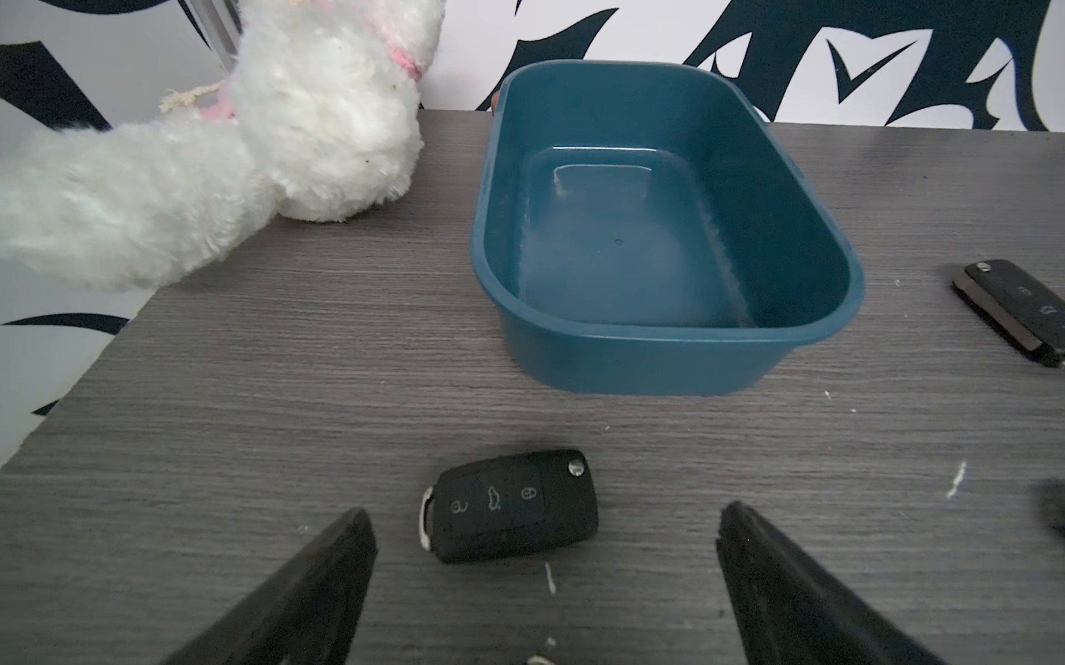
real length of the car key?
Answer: 7.2 cm
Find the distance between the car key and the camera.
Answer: 14.3 cm
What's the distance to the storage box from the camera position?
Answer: 15.1 cm
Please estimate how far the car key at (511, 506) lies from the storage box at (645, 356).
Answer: 7.6 cm
